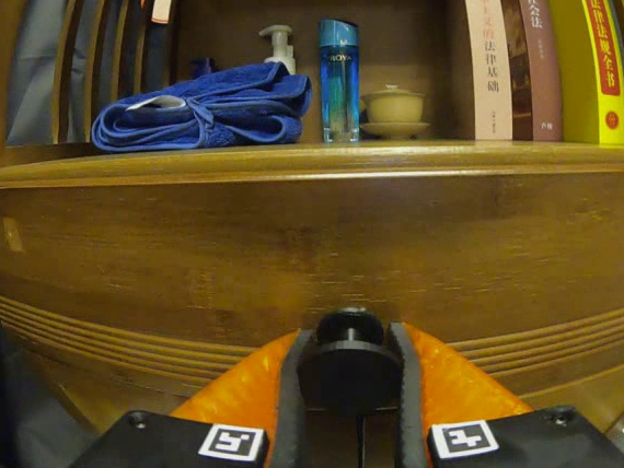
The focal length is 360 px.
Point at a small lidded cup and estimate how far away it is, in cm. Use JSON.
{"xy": [394, 108], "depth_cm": 43.0}
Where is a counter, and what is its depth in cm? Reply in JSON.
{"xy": [349, 161], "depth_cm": 14.2}
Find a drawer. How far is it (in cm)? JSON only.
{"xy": [349, 256], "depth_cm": 14.5}
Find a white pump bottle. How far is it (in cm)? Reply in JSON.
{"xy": [280, 48], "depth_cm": 46.3}
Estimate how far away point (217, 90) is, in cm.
28.1
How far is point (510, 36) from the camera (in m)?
0.355
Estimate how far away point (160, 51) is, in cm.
44.8
